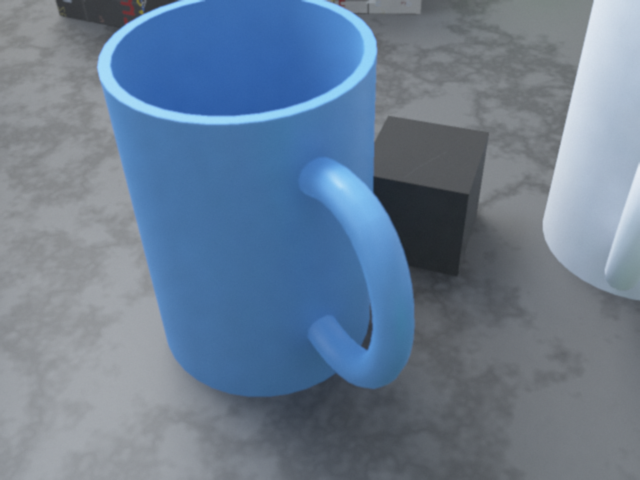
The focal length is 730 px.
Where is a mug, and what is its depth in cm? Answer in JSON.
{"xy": [254, 189], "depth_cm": 17.2}
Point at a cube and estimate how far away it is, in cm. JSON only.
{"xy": [430, 188], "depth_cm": 24.1}
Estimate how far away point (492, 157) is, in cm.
31.6
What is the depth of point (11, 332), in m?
0.248
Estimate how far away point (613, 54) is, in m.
0.212
